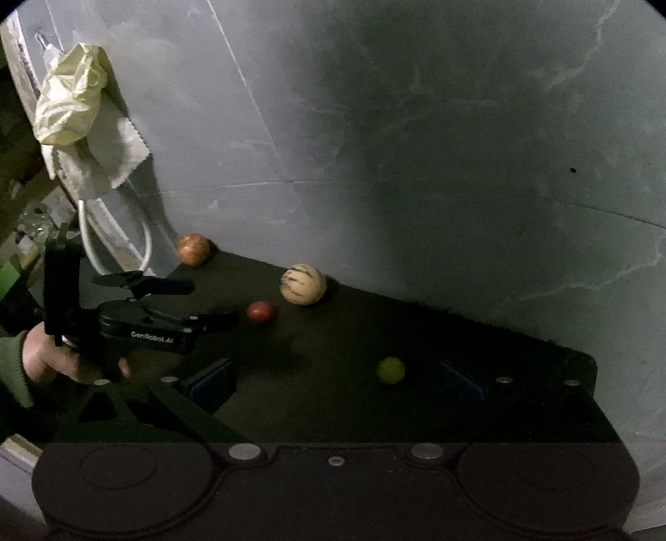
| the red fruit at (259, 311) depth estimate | 38 cm |
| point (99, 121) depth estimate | 40 cm |
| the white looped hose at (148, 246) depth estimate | 68 cm |
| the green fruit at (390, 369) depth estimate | 27 cm |
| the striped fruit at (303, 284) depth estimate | 36 cm |
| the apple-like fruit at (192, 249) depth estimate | 53 cm |
